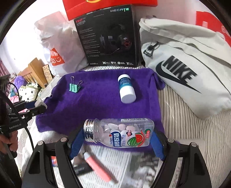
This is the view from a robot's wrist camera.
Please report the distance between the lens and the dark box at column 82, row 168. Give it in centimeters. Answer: 12.6 cm.
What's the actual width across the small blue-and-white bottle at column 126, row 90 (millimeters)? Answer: 33 mm.
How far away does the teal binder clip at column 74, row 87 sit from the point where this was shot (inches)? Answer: 10.6 in.
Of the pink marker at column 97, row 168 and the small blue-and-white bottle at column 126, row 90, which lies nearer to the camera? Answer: The pink marker.
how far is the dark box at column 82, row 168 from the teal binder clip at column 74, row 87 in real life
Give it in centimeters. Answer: 23.8 cm.
